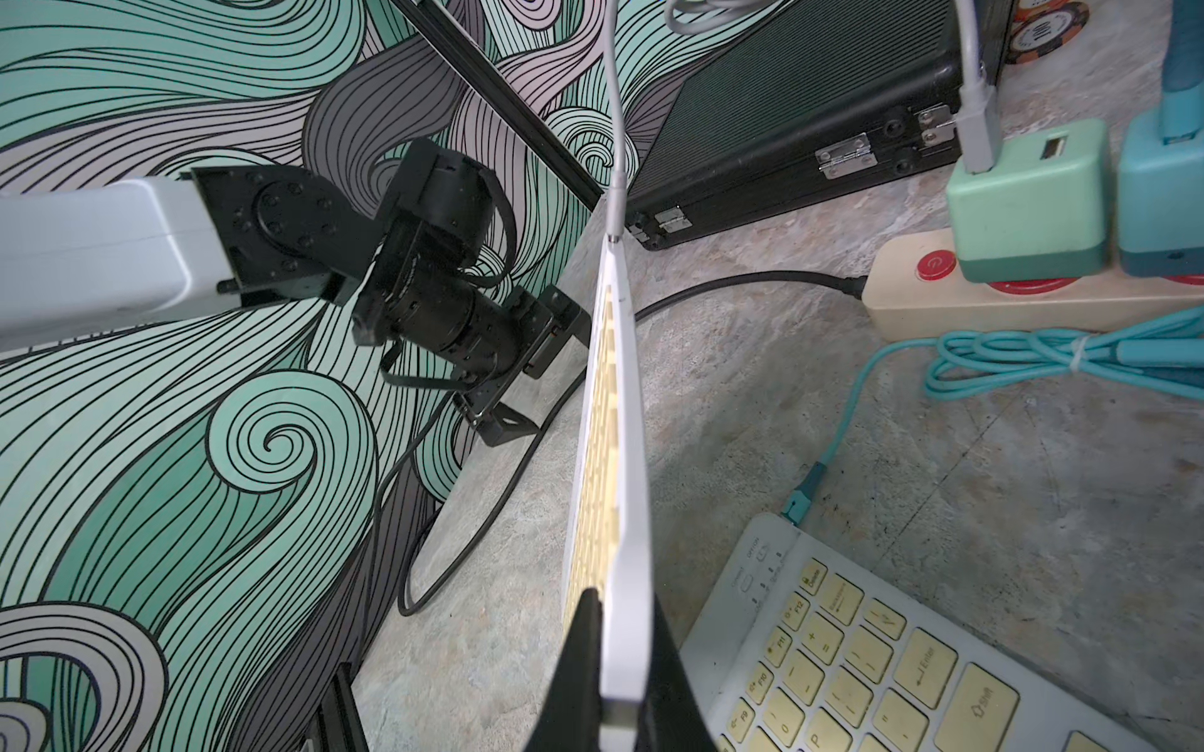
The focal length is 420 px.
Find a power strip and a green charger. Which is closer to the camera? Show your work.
Power strip: at (922, 301), depth ≈ 20.5 cm
Green charger: at (1026, 210), depth ≈ 15.1 cm
Depths: 15.1 < 20.5
Closer: green charger
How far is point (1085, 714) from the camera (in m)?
0.13
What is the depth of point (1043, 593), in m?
0.15
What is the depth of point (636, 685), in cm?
6.5
